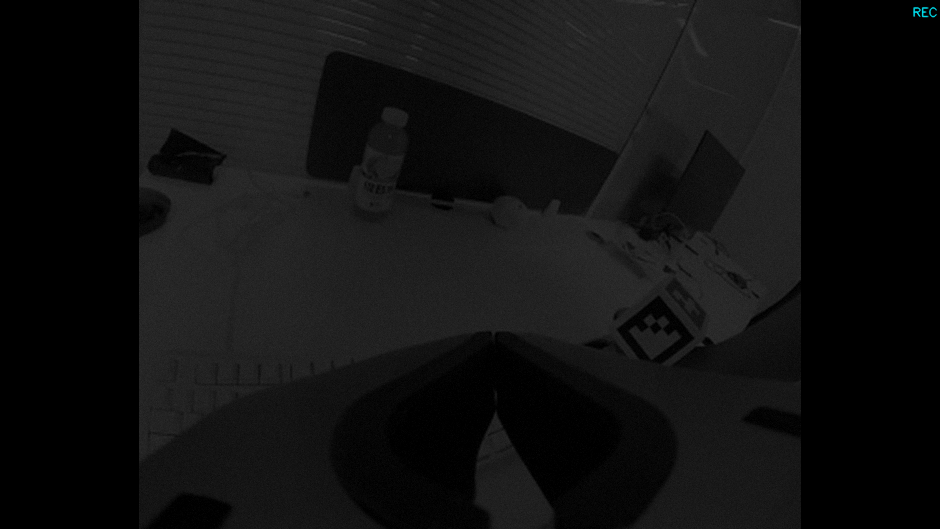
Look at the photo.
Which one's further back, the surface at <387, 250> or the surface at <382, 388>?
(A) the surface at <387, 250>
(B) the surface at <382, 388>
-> A
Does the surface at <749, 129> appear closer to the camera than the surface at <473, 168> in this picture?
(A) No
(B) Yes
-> A
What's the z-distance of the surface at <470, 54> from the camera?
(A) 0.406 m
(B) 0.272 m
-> A
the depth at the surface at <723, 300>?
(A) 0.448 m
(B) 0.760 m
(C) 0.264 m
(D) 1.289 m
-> B
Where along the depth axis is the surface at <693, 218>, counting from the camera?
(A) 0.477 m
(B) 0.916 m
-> B
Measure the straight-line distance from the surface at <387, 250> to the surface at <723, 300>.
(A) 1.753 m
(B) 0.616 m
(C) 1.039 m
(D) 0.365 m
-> C
